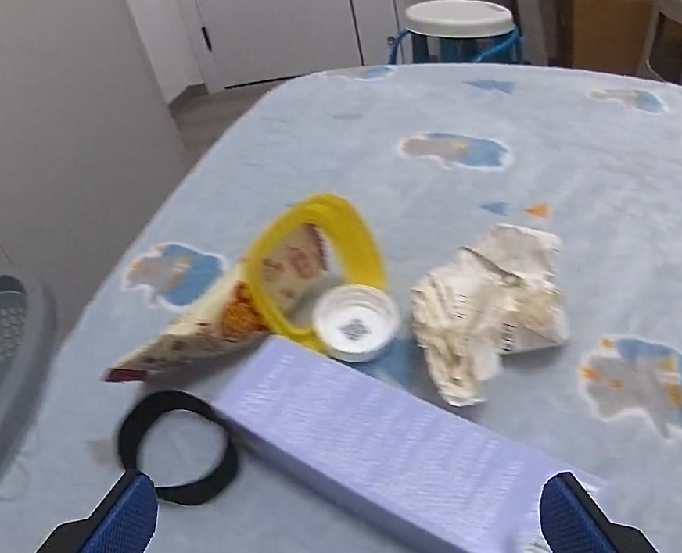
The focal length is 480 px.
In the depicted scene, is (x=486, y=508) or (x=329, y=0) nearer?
(x=486, y=508)

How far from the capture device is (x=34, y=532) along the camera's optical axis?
0.606ft

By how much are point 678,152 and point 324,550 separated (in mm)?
395

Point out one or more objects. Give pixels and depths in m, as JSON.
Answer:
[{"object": "purple box", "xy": [389, 465], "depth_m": 0.155}]

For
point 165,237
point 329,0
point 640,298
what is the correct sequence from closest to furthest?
point 640,298, point 165,237, point 329,0

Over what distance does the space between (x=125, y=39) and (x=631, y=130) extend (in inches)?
36.21

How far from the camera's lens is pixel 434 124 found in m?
0.40

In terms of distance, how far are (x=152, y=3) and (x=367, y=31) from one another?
0.86 m

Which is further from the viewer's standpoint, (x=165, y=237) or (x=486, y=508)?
(x=165, y=237)

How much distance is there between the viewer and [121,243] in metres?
0.90

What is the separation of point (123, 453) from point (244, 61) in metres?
1.98

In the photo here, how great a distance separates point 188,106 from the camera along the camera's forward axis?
6.430 feet

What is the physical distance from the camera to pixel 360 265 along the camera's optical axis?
0.25 meters

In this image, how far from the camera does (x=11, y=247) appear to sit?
2.078 ft

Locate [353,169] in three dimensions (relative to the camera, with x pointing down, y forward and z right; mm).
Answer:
(-82, 363, 9)

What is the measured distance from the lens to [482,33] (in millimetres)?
950

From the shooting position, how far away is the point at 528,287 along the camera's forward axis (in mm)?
200

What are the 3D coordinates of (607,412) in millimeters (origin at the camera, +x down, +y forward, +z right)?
(57, 183, 118)
